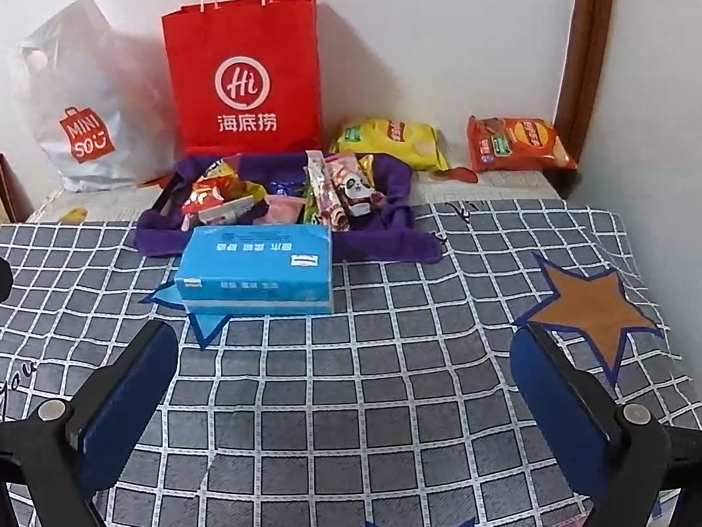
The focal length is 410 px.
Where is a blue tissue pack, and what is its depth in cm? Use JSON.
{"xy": [232, 268], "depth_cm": 38.1}
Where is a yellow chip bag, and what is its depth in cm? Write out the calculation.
Location: (415, 144)
Endpoints: (342, 130), (439, 150)
Apparent span = √((439 - 342)² + (150 - 130)²) = 99 px
Actual span ≈ 16.4 cm
Distance from the camera = focal length × actual span / apparent span = 410 × 16.4 / 99 = 67.9 cm
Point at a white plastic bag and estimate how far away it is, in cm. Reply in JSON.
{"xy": [104, 134], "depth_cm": 55.9}
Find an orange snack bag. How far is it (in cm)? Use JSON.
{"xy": [499, 144], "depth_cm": 65.8}
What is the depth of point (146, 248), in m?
0.47
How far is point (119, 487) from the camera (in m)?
0.23
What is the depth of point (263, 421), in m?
0.30
